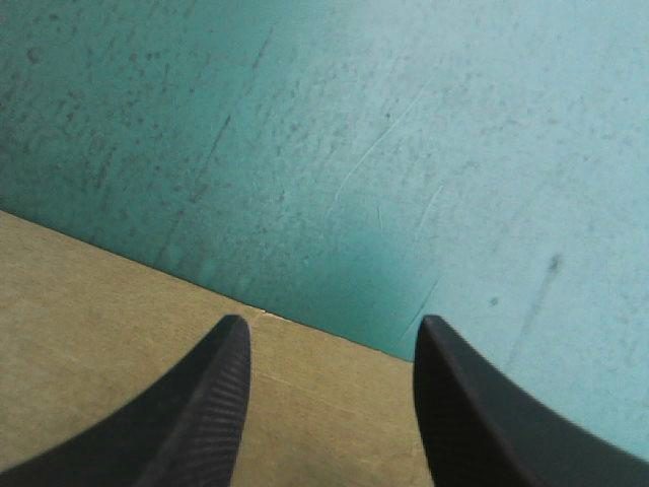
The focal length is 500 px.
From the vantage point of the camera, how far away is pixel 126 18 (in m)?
0.281

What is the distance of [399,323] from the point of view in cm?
26.9

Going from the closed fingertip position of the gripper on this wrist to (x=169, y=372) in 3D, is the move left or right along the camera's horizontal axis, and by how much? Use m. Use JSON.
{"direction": "left", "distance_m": 0.029}

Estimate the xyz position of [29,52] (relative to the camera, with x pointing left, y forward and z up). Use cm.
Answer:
(16.5, 28.4, 9.4)

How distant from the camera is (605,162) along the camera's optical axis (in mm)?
264

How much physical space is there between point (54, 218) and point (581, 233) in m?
0.286

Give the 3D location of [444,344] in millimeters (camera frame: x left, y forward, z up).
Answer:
(-24, 102, -25)

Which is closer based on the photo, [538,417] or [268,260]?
[538,417]

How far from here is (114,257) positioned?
271 millimetres

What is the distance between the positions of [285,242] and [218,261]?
0.126ft

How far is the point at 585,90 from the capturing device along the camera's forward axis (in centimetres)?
26.6

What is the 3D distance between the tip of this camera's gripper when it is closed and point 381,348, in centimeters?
15.7

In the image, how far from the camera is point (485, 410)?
0.079 metres

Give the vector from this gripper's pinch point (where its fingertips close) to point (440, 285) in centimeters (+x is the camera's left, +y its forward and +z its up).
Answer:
(-6.1, 14.6, -0.3)

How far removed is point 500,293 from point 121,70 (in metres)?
0.240

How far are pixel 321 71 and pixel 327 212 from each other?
7.7 cm

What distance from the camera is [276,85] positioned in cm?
27.6

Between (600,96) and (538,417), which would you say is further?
(600,96)

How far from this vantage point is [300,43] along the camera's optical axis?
27.5 centimetres

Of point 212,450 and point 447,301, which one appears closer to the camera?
point 212,450

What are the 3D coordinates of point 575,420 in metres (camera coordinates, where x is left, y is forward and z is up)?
(-0.131, 0.263, -0.105)

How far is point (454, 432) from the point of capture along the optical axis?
3.52 inches

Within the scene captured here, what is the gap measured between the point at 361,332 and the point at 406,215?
0.222 feet

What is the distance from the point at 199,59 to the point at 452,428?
244 millimetres

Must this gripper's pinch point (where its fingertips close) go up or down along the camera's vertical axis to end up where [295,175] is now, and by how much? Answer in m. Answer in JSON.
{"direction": "up", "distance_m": 0.057}
